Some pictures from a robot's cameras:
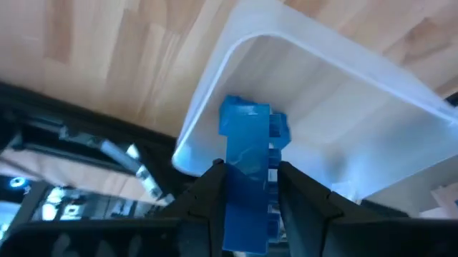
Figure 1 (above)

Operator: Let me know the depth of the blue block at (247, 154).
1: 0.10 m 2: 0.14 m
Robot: 1: 0.10 m
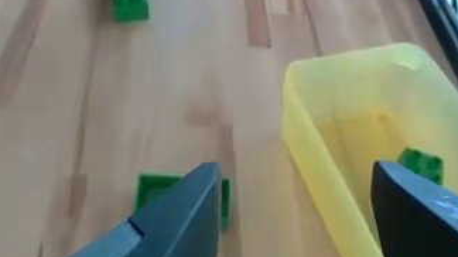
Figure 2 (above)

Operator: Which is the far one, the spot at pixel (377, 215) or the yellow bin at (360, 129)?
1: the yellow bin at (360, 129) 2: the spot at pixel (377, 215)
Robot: 1: the yellow bin at (360, 129)
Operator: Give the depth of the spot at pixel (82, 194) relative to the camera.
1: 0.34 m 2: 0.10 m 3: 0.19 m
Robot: 1: 0.34 m
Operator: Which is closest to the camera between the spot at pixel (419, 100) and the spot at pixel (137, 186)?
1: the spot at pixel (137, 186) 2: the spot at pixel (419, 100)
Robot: 1: the spot at pixel (137, 186)
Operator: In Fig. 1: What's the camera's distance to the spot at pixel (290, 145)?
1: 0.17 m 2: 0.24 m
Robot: 2: 0.24 m
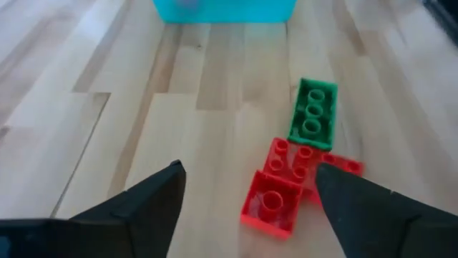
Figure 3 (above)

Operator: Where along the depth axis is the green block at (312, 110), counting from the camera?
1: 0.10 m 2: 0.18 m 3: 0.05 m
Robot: 2: 0.18 m
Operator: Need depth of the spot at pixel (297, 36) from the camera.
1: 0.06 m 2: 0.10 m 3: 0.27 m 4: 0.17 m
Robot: 3: 0.27 m
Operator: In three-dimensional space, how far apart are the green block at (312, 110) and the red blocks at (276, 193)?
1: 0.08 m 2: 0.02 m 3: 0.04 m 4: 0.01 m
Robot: 1: 0.08 m
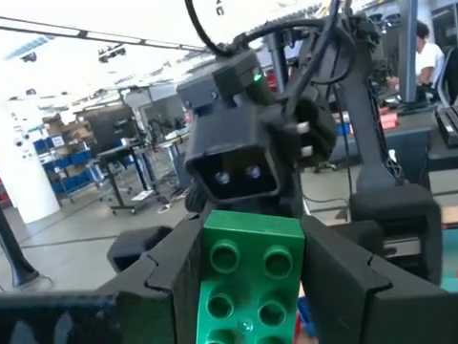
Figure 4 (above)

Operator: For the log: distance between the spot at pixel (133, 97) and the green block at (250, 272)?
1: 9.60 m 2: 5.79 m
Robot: 2: 5.79 m
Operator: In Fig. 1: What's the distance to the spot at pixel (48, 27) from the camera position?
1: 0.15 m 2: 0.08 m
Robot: 1: 0.15 m
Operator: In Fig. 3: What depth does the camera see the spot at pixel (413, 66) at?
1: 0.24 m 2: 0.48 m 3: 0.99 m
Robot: 1: 0.24 m
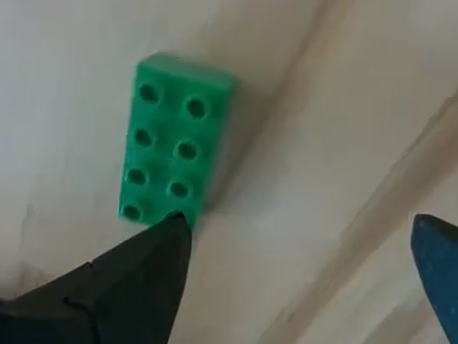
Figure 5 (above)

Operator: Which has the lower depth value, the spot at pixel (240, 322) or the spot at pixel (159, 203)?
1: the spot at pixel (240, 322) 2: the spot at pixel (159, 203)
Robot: 2: the spot at pixel (159, 203)
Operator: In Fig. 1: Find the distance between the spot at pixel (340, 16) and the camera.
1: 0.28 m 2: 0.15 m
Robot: 2: 0.15 m
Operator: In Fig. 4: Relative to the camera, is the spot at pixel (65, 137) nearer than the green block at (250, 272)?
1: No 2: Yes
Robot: 1: No
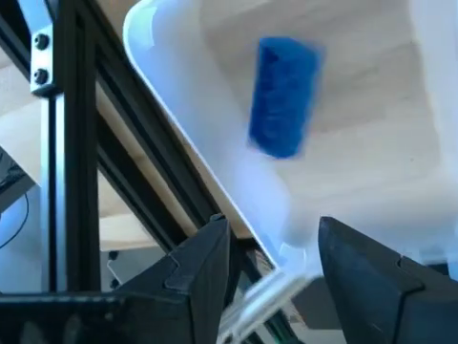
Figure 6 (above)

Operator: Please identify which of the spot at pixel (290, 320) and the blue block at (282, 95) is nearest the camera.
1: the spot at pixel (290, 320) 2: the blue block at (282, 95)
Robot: 2: the blue block at (282, 95)
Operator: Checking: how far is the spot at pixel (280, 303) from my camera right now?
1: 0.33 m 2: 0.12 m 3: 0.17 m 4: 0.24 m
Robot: 4: 0.24 m
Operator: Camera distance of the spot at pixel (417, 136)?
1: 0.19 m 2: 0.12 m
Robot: 1: 0.19 m
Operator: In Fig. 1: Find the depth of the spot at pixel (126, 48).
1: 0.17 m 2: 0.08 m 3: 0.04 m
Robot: 1: 0.17 m
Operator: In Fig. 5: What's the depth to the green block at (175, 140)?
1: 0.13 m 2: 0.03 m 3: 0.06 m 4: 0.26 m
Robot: 1: 0.13 m
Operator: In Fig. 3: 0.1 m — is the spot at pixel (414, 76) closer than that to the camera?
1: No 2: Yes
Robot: 1: No
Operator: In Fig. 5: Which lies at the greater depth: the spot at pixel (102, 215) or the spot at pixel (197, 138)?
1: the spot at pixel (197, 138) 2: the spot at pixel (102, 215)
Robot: 2: the spot at pixel (102, 215)
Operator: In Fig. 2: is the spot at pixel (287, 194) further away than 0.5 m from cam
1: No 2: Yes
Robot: 1: No
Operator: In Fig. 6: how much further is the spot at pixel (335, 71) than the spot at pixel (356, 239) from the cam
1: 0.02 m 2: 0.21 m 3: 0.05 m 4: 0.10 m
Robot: 4: 0.10 m
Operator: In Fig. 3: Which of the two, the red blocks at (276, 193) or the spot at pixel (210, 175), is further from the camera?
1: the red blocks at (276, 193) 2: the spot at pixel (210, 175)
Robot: 2: the spot at pixel (210, 175)
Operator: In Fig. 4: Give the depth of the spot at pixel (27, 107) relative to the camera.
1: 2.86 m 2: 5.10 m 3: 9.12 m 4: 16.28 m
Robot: 2: 5.10 m
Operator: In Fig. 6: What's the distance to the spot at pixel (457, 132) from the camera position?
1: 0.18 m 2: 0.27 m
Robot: 1: 0.18 m
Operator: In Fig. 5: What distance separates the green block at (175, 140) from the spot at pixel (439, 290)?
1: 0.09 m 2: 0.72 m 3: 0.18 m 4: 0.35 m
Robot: 1: 0.09 m
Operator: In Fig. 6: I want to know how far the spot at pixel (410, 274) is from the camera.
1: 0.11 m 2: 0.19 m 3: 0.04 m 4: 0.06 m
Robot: 4: 0.06 m
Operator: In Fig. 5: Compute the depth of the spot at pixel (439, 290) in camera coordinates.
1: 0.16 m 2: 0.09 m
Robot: 2: 0.09 m
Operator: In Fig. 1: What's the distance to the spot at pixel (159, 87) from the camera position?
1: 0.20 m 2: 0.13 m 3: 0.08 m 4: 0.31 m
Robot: 1: 0.20 m
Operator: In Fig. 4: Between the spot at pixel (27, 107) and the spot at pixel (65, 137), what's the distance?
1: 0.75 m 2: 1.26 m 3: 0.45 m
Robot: 1: 0.75 m
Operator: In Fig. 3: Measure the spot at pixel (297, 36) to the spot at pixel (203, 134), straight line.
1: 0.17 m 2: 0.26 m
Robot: 1: 0.17 m
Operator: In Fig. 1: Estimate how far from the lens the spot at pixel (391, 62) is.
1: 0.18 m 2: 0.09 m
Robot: 1: 0.18 m
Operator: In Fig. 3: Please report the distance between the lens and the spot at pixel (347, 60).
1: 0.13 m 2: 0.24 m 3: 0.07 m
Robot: 2: 0.24 m
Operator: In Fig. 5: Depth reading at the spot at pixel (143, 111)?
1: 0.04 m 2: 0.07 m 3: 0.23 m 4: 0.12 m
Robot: 4: 0.12 m
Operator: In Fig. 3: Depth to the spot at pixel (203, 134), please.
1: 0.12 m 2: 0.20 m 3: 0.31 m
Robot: 2: 0.20 m
